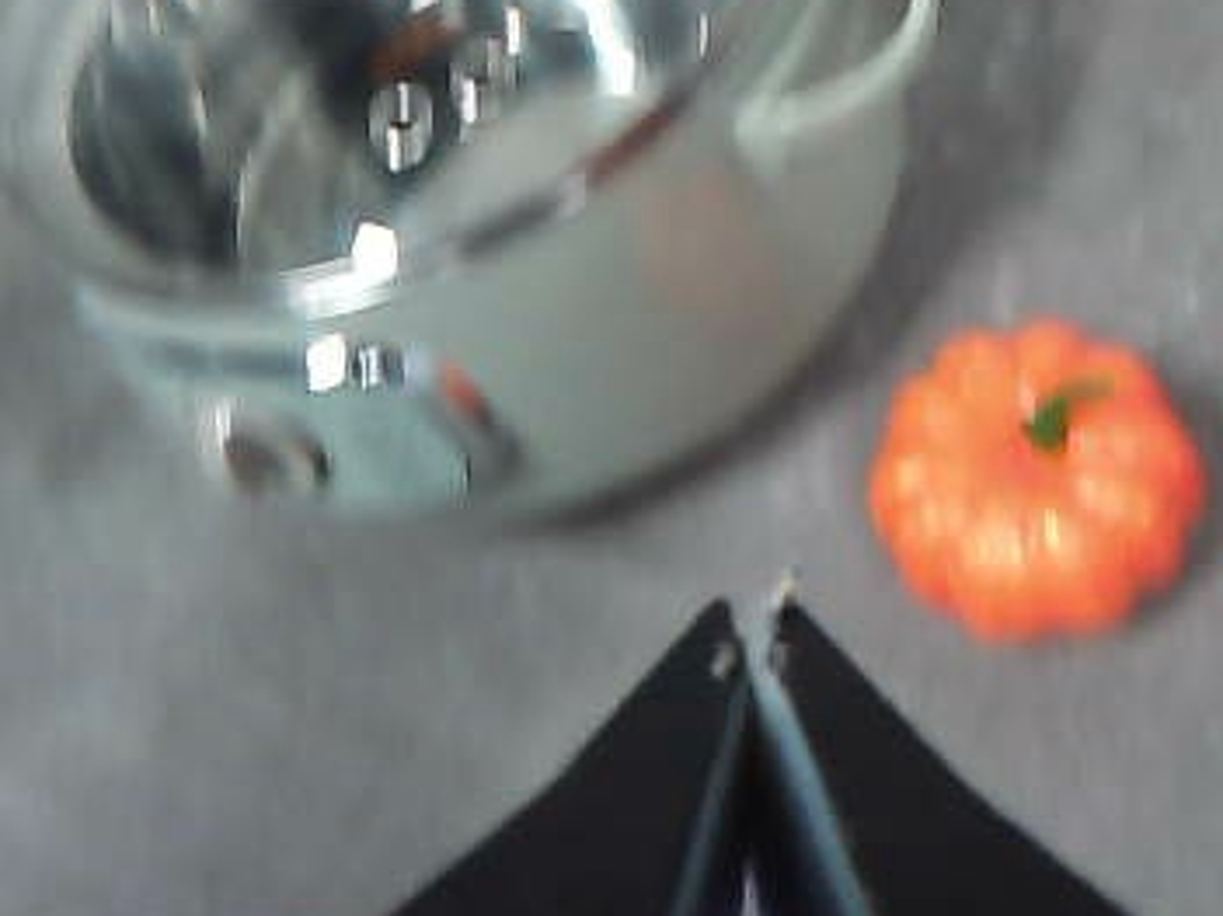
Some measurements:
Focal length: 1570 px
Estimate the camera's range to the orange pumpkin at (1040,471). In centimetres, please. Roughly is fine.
Depth: 38 centimetres.
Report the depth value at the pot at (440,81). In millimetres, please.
Looks like 543 millimetres.
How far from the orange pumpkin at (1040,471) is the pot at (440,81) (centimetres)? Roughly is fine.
Straight line: 27 centimetres.
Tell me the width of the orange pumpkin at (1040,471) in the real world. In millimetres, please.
I'd say 79 millimetres.
